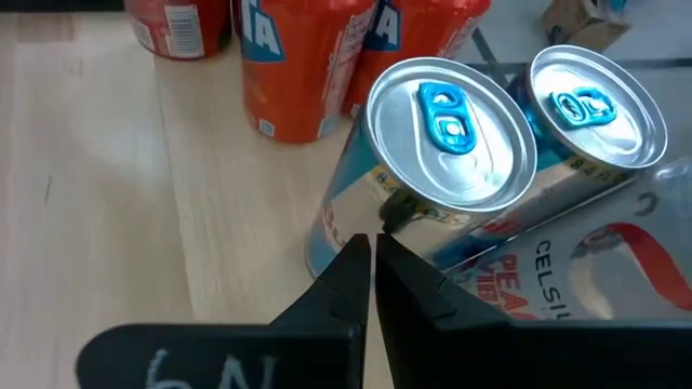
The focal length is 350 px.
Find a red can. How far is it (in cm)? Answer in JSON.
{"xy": [181, 27], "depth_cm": 21.5}
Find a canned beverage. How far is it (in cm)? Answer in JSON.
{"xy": [436, 168], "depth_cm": 9.3}
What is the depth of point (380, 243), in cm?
9.7
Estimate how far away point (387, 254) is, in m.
0.09
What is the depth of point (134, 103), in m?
0.28
